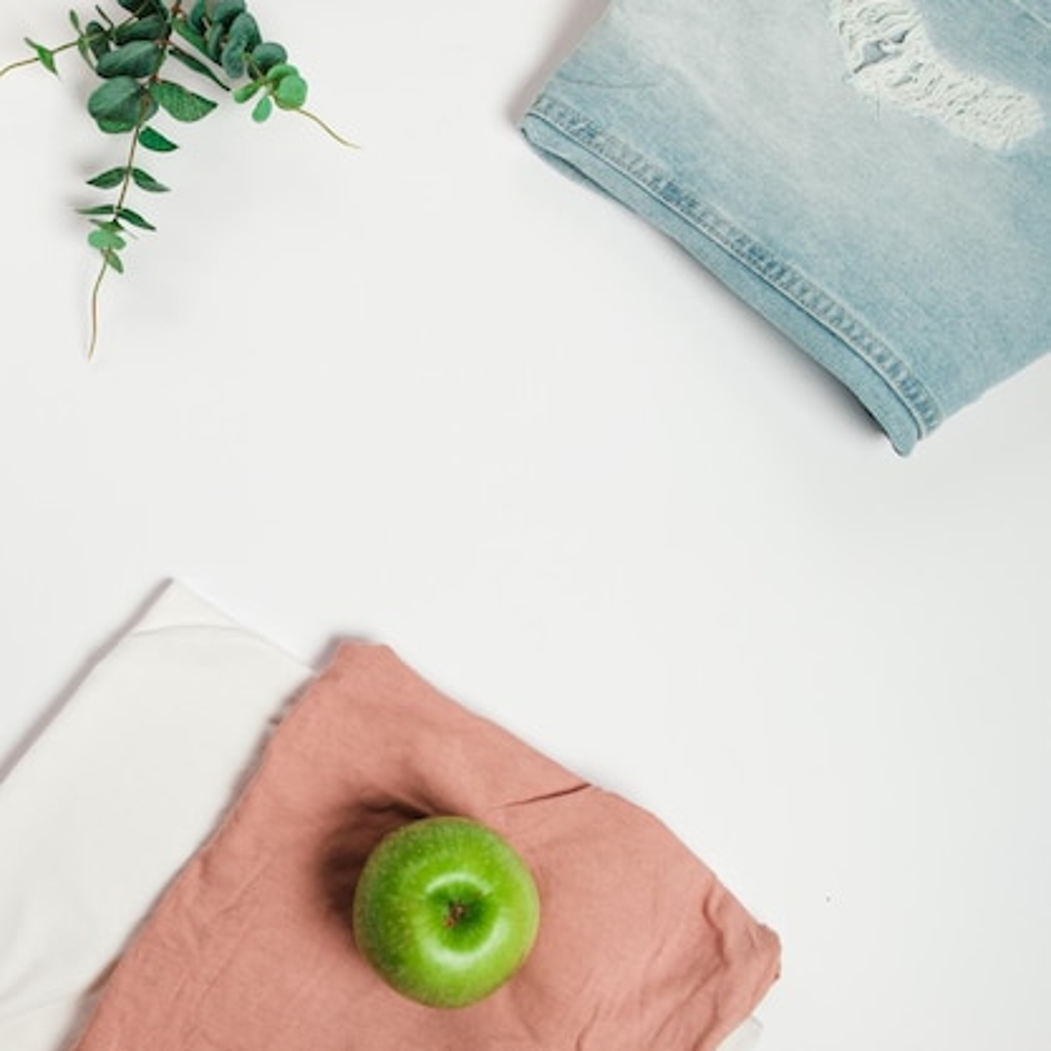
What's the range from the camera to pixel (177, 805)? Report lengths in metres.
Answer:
0.928 m
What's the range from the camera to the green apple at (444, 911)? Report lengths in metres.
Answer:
0.857 m
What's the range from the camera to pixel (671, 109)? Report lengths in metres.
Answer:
0.947 m
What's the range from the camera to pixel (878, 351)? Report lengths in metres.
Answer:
0.929 m
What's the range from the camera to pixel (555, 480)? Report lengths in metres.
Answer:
0.948 m
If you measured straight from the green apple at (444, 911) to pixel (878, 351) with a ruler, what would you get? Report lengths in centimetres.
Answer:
29.2 cm
